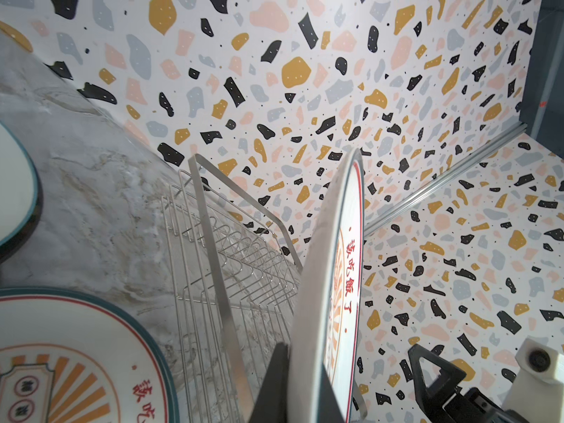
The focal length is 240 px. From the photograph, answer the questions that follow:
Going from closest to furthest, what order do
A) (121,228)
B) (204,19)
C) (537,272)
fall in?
(121,228) < (204,19) < (537,272)

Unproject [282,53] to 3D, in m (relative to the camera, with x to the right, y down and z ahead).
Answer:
(0.002, -0.300, 0.499)

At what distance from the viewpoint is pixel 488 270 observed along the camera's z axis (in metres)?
0.712

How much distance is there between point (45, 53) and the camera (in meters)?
0.406

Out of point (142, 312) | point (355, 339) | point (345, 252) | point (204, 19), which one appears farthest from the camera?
point (204, 19)

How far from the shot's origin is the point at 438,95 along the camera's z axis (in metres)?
0.670

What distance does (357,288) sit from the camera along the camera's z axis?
7.87 inches

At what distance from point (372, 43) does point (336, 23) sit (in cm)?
10.2

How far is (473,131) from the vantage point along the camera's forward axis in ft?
2.625

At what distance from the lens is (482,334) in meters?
0.651

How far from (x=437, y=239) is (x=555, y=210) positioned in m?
0.331

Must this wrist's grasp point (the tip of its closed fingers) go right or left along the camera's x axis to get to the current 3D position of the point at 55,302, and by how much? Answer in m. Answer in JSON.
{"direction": "left", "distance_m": 0.177}

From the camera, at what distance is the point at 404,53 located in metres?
0.570

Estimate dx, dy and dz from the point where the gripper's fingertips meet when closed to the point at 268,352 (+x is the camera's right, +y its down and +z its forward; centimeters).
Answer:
(-2.9, 19.7, 35.1)

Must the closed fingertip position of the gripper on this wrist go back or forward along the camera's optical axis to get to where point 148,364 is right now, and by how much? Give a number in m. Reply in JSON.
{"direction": "forward", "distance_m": 0.126}

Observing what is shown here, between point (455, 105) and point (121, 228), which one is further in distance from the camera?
point (455, 105)

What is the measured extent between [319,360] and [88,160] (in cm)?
41.0

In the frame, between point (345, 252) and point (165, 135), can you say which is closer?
point (345, 252)

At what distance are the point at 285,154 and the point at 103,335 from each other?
20.87 inches

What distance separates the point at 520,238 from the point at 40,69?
119.0 centimetres

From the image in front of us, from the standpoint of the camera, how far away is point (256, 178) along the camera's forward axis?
0.667 m

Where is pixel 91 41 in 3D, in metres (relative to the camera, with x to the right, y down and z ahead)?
(-0.306, -0.256, 0.413)

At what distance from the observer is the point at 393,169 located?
800mm

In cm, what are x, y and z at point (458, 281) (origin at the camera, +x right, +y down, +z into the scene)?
(58.3, 21.6, 73.9)

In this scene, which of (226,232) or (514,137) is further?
(514,137)

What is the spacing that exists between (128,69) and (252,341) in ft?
1.659

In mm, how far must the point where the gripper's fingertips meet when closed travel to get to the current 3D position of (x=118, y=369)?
192
